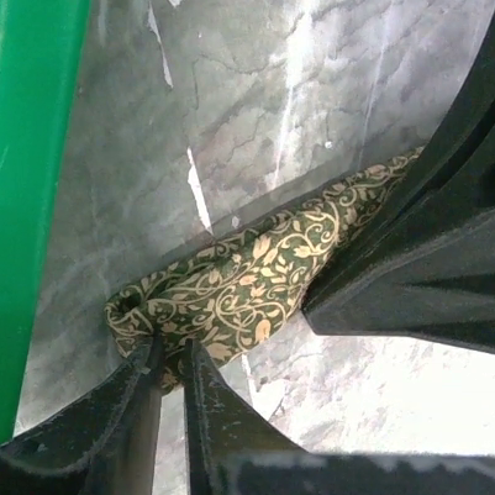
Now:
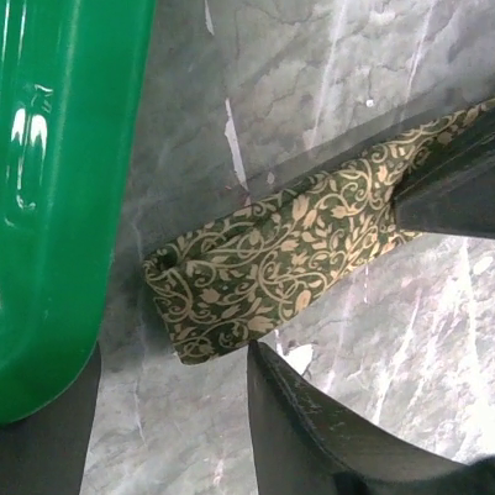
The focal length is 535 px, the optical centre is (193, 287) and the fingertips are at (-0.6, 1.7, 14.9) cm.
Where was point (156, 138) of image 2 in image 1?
[119, 190]
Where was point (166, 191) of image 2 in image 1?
[131, 240]
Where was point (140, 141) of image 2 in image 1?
[102, 194]
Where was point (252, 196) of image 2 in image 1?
[216, 238]
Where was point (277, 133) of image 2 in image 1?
[239, 178]
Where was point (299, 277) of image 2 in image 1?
[257, 307]
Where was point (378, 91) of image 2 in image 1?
[336, 133]
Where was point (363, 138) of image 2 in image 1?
[325, 179]
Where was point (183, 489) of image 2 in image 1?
out of view
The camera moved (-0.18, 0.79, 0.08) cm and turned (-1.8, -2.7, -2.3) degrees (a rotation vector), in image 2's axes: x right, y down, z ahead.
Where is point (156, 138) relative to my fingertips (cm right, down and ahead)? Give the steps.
In image 1: (119, 190)
Lens distortion: small
Without the rotation = (119, 190) rotated by (1.8, 2.7, 2.3) degrees = (148, 171)
Disparity in y = 171 - 138 = 33 px
Pixels from centre = 171 - 287 = -116 px
Depth = (focal length * move down - pixels from centre * move ahead) / disparity = (535 * 0.79 - (-116) * 0.08) / 33 = (422.65 - (-9.28)) / 33 = 431.93 / 33 = 13.1 cm
Right of the camera = (x - centre x) * depth / focal length = (156 - 193) * 13.1 / 535 = -0.9 cm
Down from the camera = (y - centre y) * depth / focal length = (138 - 287) * 13.1 / 535 = -3.6 cm
From the fingertips = (right, down, depth) - fingertips = (-0.9, -3.6, 13.1) - (-0.6, 1.7, 14.9) = (-0.3, -5.3, -1.8) cm
Between the fingers? no
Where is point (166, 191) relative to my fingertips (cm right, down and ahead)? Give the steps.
In image 1: (131, 240)
Lens distortion: small
Without the rotation = (131, 240) rotated by (1.8, 2.7, 2.3) degrees = (159, 221)
Disparity in y = 221 - 191 = 30 px
Pixels from centre = 221 - 287 = -66 px
Depth = (focal length * move down - pixels from centre * move ahead) / disparity = (535 * 0.79 - (-66) * 0.08) / 30 = (422.65 - (-5.28)) / 30 = 427.93 / 30 = 14.3 cm
Right of the camera = (x - centre x) * depth / focal length = (166 - 193) * 14.3 / 535 = -0.7 cm
Down from the camera = (y - centre y) * depth / focal length = (191 - 287) * 14.3 / 535 = -2.6 cm
From the fingertips = (right, down, depth) - fingertips = (-0.7, -2.6, 14.3) - (-0.6, 1.7, 14.9) = (-0.1, -4.3, -0.6) cm
Between the fingers? no
